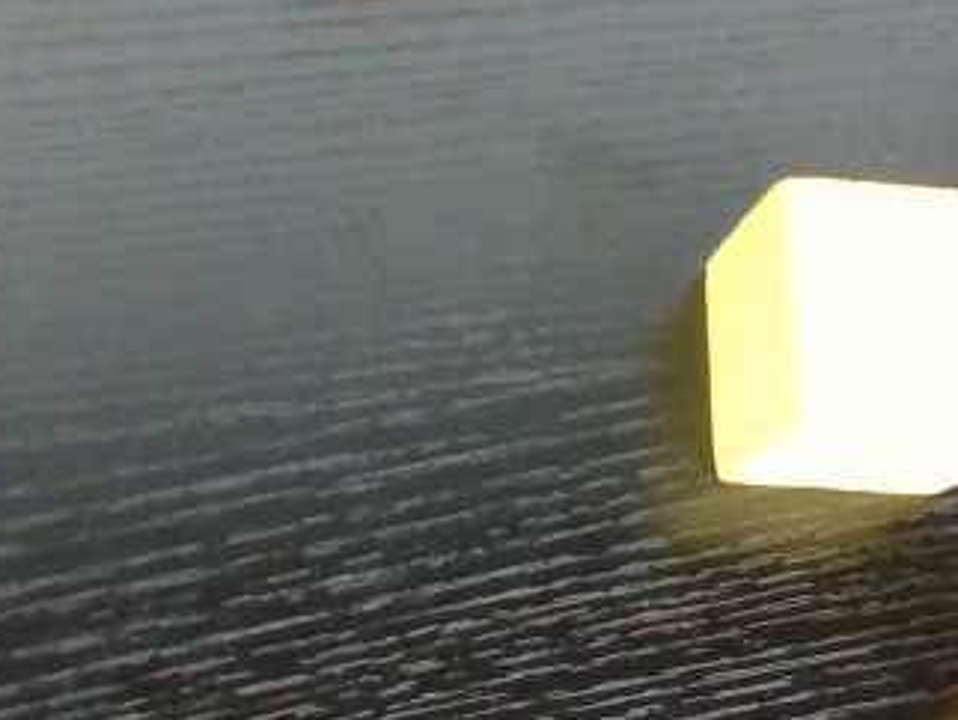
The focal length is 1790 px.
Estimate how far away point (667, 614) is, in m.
0.269
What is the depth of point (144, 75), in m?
0.287
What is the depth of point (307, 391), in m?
0.272
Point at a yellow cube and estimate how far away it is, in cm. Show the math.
Pixel: (870, 301)
Endpoints: (876, 182), (876, 492)
Size in the image = 492 - 182 = 310 px
Actual size ≈ 4.8 cm
Depth = focal length * actual size / size in the image = 1790 * 4.8 / 310 = 27.7 cm
